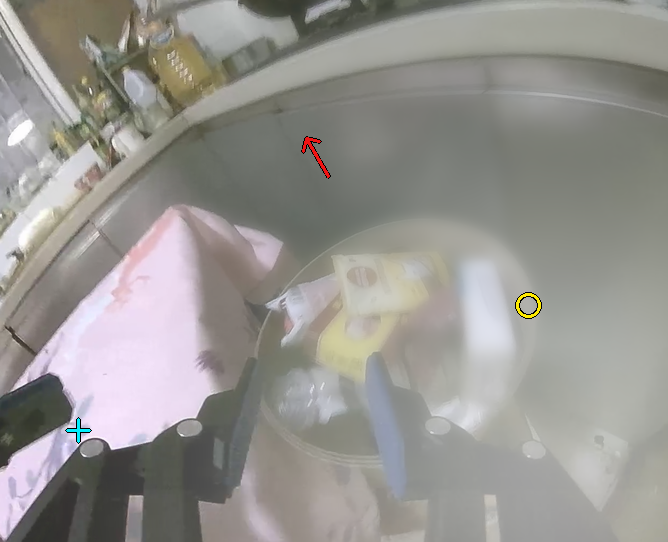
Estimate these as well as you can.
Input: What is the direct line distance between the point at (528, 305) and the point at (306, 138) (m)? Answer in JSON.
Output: {"estimate_m": 0.446}
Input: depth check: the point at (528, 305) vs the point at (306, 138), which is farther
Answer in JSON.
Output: {"estimate": "point at (306, 138)"}
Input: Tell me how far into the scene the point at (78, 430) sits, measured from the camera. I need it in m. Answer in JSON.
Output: {"estimate_m": 0.248}
